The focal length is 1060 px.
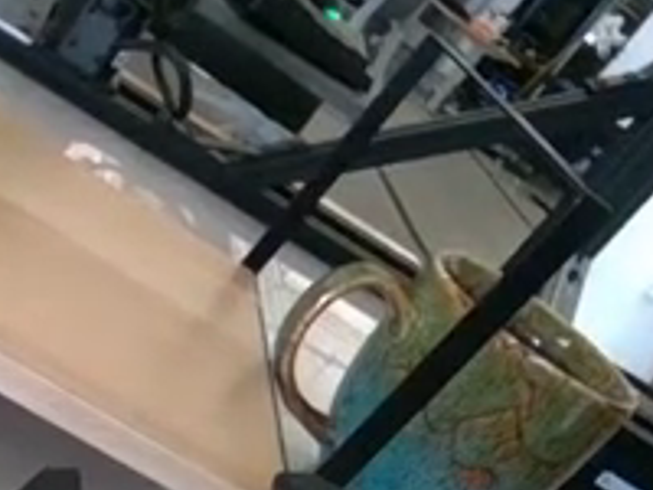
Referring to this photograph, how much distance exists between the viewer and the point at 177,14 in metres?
0.727

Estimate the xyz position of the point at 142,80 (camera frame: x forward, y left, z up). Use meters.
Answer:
(0.809, 0.141, 0.126)

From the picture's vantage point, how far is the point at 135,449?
1.059 feet

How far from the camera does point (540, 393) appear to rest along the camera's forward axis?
0.383m

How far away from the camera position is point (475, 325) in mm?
318

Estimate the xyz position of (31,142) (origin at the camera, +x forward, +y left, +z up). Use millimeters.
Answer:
(475, 135, 48)

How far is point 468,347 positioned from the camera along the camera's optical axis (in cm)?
32.0

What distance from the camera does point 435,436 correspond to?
0.390 m

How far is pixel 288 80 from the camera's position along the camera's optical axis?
94.1 cm

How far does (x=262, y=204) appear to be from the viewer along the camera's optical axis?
2.664 feet

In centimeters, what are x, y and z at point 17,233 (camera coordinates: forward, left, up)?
(38.8, 11.6, 0.5)

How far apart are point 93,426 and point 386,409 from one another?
0.294 ft

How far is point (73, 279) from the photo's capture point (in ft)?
1.274

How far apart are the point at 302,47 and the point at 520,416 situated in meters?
0.657
